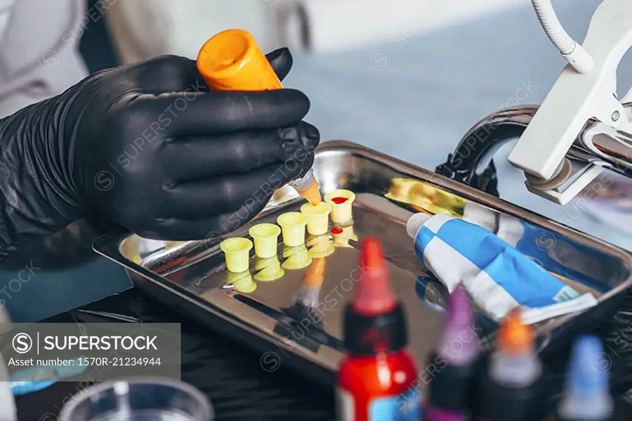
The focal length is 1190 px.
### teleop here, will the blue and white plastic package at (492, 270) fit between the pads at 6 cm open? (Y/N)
Y.

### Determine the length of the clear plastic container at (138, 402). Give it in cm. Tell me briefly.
close to 6.9 cm

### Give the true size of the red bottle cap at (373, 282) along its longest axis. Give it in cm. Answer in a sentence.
I'd say 3.5 cm.

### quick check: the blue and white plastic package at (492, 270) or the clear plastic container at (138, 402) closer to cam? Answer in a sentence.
It looks like the clear plastic container is nearer.

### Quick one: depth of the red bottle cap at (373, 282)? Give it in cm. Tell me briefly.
Somewhere near 52.4 cm.

